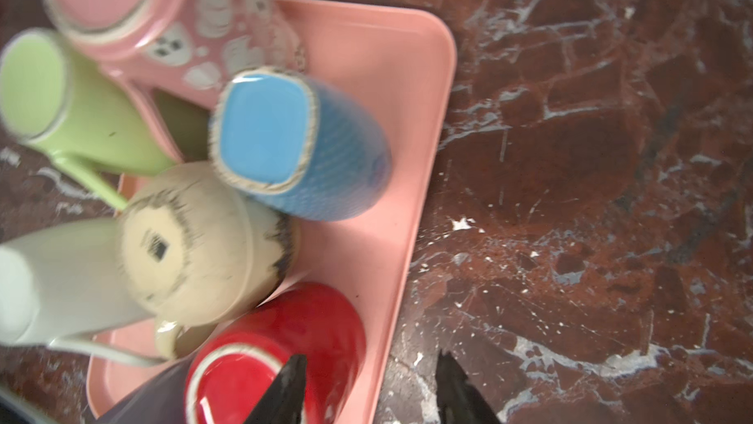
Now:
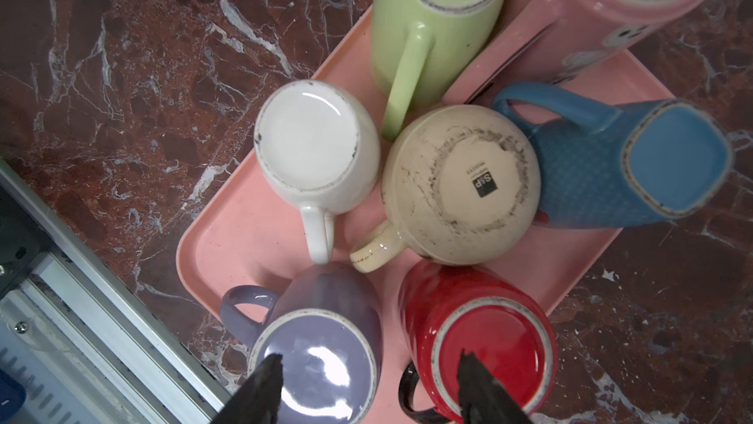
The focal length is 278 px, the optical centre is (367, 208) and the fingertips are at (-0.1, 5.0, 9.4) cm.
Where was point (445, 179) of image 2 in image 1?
[128, 262]
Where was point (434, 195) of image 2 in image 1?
[128, 280]
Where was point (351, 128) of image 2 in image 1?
[23, 270]
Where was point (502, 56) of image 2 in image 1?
[151, 118]
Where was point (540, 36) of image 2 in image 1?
[146, 88]
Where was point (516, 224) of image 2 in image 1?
[200, 268]
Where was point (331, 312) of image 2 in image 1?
out of view
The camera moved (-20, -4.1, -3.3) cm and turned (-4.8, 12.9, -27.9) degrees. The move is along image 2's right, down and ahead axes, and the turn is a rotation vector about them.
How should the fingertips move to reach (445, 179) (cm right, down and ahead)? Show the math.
Match in image 1: (128, 262)
Lens distortion: small
With the camera's turn undone = (128, 262) rotated by (4.8, -12.9, 27.9) degrees = (0, 82)
Disparity in x = 0 − 445 = -445 px
Pixels from centre = 0 − 367 = -367 px
Depth = (focal length × move right − pixels from centre × move ahead) / disparity = (278 × (-20) − (-367) × (-3.3)) / (-445) = (-5560 − 1211.1) / (-445) = -6771.1 / (-445) = 15.2 cm
Right of the camera = (x − centre x) × depth / focal length = (445 − 367) × 15.2 / 278 = 4.3 cm
Down from the camera = (y − centre y) × depth / focal length = (179 − 208) × 15.2 / 278 = -1.6 cm
Offset = (right, down, depth) − fingertips = (4.3, -1.6, 15.2) − (-0.1, 5.0, 9.4) = (4.4, -6.6, 5.8) cm
Is that point where the fingertips would close? no
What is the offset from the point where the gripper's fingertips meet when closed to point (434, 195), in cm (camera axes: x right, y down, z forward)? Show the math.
Match in image 1: (128, 280)
Lens distortion: small
With the camera's turn undone = (128, 280) rotated by (4.8, -12.9, 27.9) degrees = (-11, 102)
Disparity in x = -11 − 434 = -445 px
Pixels from centre = -11 − 367 = -378 px
Depth = (focal length × move right − pixels from centre × move ahead) / disparity = (278 × (-20) − (-378) × (-3.3)) / (-445) = (-5560 − 1247.4) / (-445) = -6807.4 / (-445) = 15.3 cm
Right of the camera = (x − centre x) × depth / focal length = (434 − 367) × 15.3 / 278 = 3.7 cm
Down from the camera = (y − centre y) × depth / focal length = (195 − 208) × 15.3 / 278 = -0.7 cm
Offset = (right, down, depth) − fingertips = (3.7, -0.7, 15.3) − (-0.1, 5.0, 9.4) = (3.8, -5.7, 5.9) cm
Is that point where the fingertips would close? no
